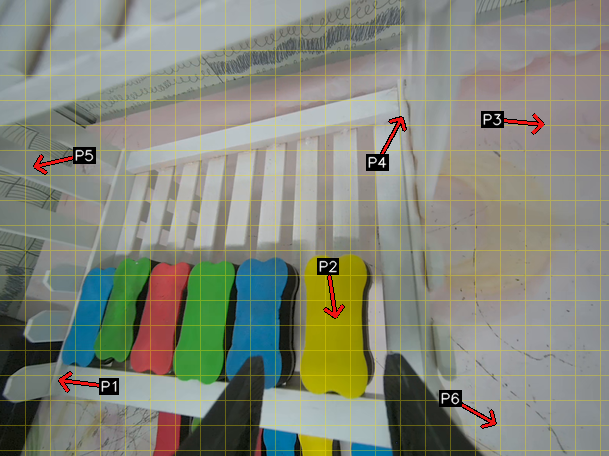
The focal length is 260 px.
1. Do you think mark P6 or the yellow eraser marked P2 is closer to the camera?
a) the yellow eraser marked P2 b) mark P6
a)
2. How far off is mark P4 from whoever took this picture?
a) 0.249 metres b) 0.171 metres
b)
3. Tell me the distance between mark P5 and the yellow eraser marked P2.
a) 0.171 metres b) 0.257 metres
b)
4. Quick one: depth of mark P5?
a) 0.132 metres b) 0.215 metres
b)
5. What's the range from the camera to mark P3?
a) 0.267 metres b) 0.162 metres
a)
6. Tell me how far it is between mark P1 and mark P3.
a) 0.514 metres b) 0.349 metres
a)
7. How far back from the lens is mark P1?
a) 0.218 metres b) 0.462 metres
a)
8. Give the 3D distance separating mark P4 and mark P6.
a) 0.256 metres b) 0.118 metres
a)
